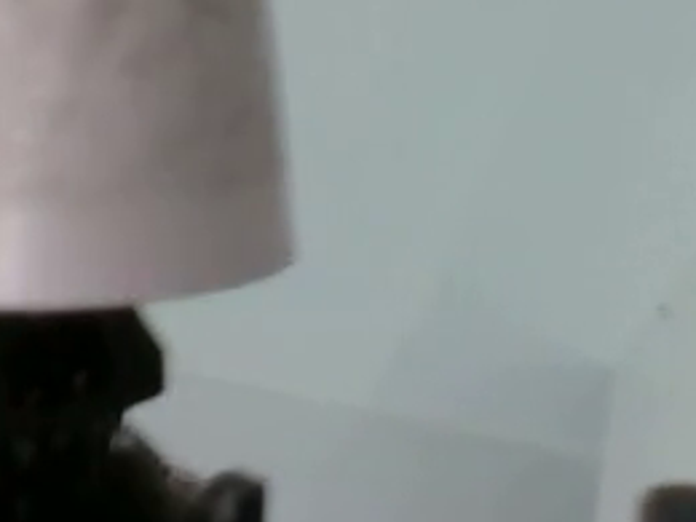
<question>quick q: pixel x=274, y=402 under 4 ft from the cam? Answer in JSON.</question>
<answer>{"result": false}</answer>
<question>Depth reading at pixel x=689, y=196, in feet? Answer in JSON.</question>
<answer>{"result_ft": 4.1}</answer>
<question>What's the camera's distance to pixel x=587, y=95, in feet? Answer in JSON.</question>
<answer>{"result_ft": 3.7}</answer>
<question>Pixel x=424, y=327 closer than pixel x=609, y=212? Answer in JSON.</question>
<answer>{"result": false}</answer>
<question>What's the straight distance from pixel x=633, y=103 over to pixel x=587, y=95, in feet? Answer in JSON.</question>
<answer>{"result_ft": 0.1}</answer>
